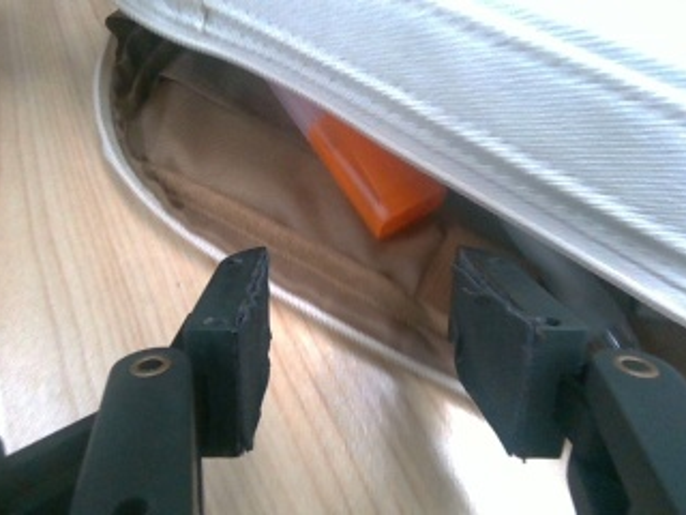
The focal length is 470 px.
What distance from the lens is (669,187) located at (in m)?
0.081

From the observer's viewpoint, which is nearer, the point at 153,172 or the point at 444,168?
the point at 444,168

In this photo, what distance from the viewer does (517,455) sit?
3.01 inches

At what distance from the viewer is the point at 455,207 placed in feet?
0.462

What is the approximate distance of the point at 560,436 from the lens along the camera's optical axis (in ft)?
0.245

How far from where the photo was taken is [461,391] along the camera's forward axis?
0.414ft

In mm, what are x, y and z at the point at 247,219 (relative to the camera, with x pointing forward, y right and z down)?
(141, -29, -12)

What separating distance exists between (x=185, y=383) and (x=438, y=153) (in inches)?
2.56

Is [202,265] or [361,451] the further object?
[202,265]

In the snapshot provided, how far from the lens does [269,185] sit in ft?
0.483

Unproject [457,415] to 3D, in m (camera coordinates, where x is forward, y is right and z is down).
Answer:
(0.124, 0.030, 0.041)

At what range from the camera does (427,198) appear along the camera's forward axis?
0.134 metres

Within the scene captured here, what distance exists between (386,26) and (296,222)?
0.065 meters

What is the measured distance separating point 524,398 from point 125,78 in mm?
157

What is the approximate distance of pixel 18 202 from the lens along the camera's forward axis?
0.494 feet

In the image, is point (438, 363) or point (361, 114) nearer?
point (361, 114)

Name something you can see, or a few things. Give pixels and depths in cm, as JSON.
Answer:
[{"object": "orange block", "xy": [378, 179], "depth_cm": 13.4}]

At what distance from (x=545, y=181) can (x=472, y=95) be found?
0.069ft
